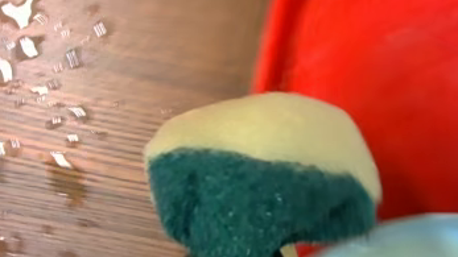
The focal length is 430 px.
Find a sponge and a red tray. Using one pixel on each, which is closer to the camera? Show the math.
Sponge: pixel (263, 174), depth ~ 7.8 cm
Red tray: pixel (441, 19), depth ~ 18.9 cm
Depths: 7.8 < 18.9
Closer: sponge
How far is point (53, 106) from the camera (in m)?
0.19
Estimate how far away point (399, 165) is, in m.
0.18
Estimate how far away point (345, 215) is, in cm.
8.4
